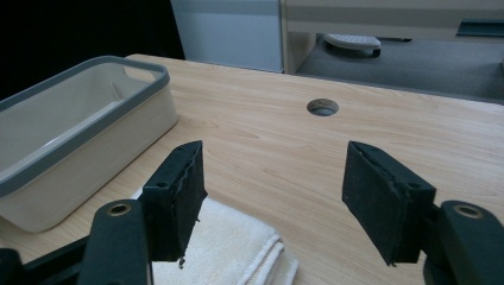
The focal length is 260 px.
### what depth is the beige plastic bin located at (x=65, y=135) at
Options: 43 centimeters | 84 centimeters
43 centimeters

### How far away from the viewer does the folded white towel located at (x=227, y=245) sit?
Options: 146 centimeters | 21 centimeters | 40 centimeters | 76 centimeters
21 centimeters

